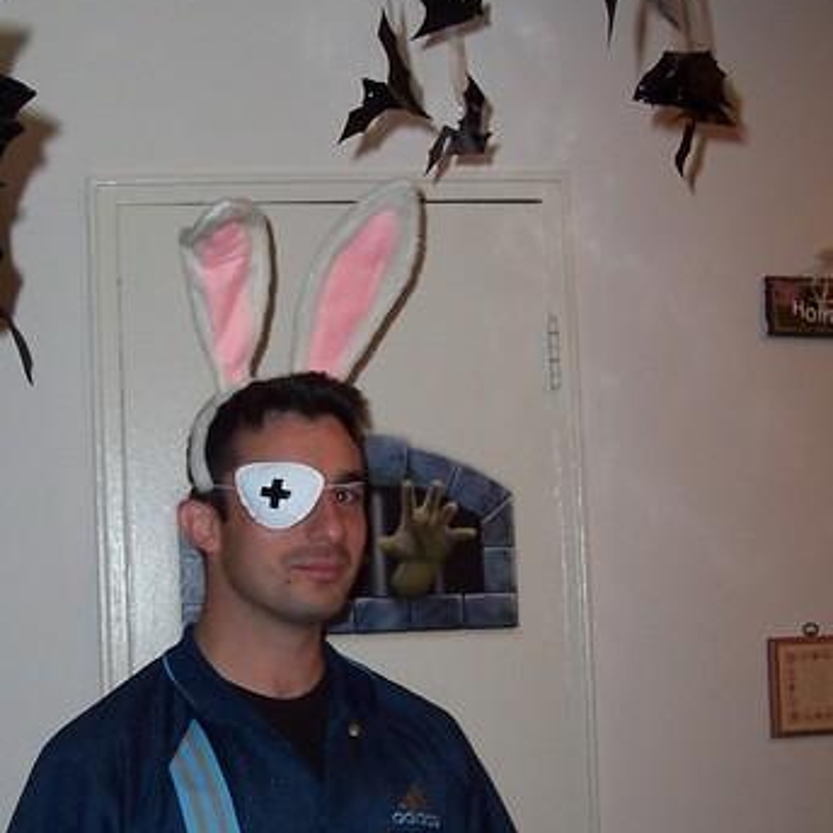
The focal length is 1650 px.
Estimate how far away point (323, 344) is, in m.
1.635
